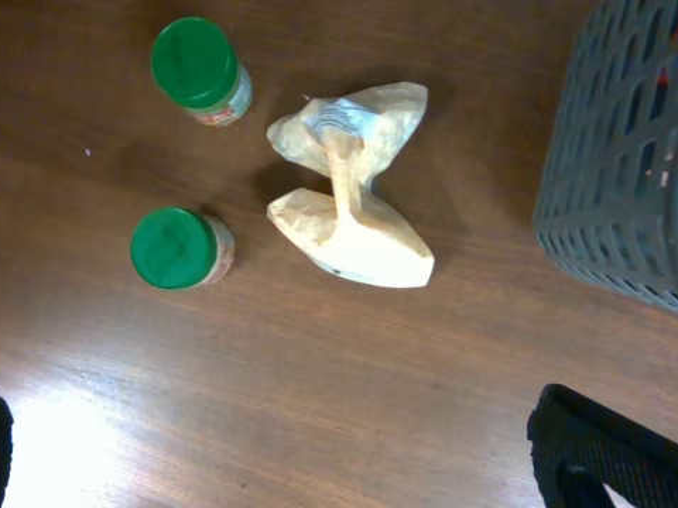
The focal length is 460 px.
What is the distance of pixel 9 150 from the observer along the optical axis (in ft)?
1.463

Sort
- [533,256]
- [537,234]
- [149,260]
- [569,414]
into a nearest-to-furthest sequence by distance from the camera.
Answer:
[569,414] < [149,260] < [537,234] < [533,256]

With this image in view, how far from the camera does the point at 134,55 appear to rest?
0.440m

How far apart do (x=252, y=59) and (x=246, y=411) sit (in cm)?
33.7

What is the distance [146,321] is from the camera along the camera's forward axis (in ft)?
1.430

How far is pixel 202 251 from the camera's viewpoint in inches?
13.78

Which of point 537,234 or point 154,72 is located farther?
point 537,234

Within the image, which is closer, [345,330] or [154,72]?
[154,72]

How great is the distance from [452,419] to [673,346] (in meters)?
0.195

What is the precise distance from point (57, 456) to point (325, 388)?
285mm

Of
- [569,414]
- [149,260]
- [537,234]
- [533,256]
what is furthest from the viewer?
[533,256]

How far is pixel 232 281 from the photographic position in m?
0.432

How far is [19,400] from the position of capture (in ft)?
1.448

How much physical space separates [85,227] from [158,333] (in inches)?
5.17

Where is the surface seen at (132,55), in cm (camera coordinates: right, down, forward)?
(-20.7, -19.9, 44.1)

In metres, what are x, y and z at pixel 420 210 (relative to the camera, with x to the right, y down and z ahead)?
(0.073, -0.039, 0.425)

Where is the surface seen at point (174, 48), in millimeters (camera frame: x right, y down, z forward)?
(-130, -163, 352)

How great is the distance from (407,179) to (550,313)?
0.172 m

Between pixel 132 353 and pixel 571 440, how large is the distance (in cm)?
43.3

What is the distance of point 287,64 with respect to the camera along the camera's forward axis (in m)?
0.432

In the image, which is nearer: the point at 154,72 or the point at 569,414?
the point at 569,414

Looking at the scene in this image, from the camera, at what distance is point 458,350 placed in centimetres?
42.2

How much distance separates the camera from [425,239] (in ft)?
1.392
